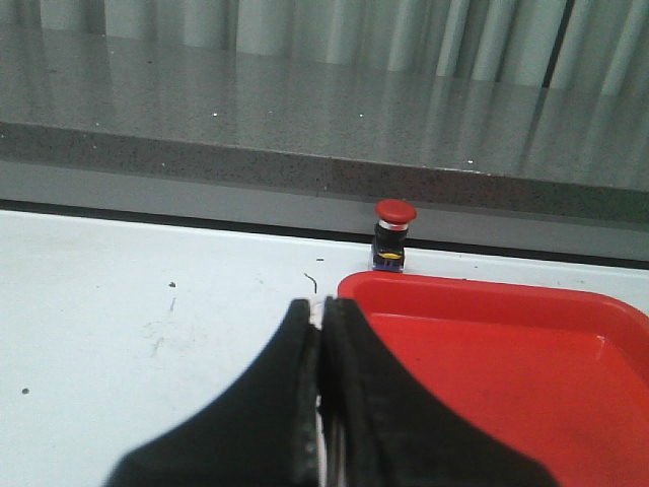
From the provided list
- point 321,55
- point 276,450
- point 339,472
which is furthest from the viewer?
point 321,55

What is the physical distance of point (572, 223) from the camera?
538 millimetres

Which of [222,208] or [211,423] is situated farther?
[222,208]

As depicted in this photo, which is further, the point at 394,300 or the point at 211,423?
the point at 394,300

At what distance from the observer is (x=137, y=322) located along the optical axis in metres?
0.39

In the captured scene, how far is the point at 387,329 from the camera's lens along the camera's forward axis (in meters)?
0.42

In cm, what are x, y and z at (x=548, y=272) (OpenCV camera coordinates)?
(24.1, 5.6, 54.2)

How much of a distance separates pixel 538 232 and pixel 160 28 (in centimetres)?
90.8

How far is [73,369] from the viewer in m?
0.34

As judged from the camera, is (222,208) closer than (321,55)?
Yes

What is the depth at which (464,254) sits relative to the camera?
0.56 metres

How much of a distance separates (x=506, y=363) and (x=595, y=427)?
2.86 inches

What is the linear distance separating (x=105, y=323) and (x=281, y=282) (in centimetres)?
15.1

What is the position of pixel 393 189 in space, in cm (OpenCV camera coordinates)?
(7.2, -3.4, 52.5)

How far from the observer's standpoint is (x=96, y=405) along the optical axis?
315 millimetres

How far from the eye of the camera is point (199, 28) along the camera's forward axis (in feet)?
3.50

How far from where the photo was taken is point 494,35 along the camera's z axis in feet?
3.51

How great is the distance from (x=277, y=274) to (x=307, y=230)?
9.6 cm

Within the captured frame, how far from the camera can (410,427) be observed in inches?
2.70

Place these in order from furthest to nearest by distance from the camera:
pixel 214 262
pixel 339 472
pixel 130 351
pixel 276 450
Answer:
pixel 214 262 > pixel 130 351 > pixel 339 472 > pixel 276 450

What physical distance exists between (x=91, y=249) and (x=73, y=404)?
0.20 m

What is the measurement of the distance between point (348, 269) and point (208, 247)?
144 mm

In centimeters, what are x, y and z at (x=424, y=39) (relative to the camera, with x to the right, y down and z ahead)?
(21.6, -39.8, 109.3)
